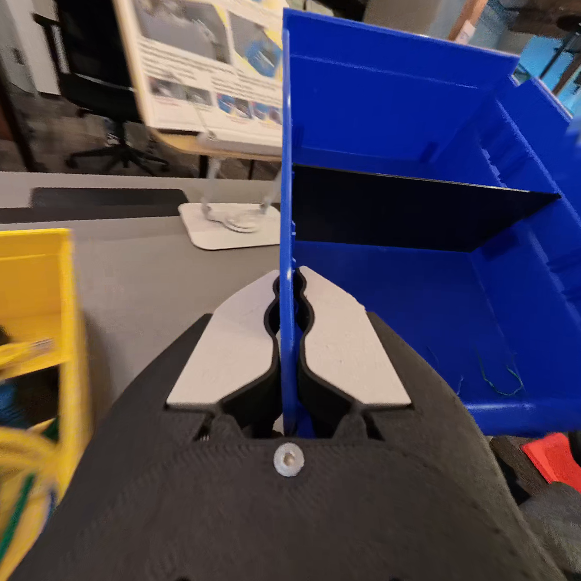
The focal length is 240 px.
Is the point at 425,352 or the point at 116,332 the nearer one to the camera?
the point at 425,352

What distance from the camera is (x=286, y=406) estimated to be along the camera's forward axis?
0.280 feet

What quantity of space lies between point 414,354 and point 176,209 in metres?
0.542

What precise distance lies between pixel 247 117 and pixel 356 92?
212 mm

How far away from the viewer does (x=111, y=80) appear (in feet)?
5.460

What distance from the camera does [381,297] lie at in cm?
20.3

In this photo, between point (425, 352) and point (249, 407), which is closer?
point (249, 407)

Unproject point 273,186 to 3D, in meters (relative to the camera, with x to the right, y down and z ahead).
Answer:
(-0.036, -0.221, 0.520)

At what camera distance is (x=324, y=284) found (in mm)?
109

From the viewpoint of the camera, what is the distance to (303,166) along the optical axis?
15.0 cm

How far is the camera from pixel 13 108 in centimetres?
128.4

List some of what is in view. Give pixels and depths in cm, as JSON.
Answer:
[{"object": "blue bin", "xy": [408, 298], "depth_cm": 20.6}]

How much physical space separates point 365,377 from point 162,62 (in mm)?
447

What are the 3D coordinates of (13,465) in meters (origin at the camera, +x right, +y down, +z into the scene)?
(-0.190, 0.120, 0.167)

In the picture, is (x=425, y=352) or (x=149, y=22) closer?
(x=425, y=352)

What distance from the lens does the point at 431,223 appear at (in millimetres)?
200

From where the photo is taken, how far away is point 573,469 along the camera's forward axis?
100.0 cm

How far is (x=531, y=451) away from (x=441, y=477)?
1.589m
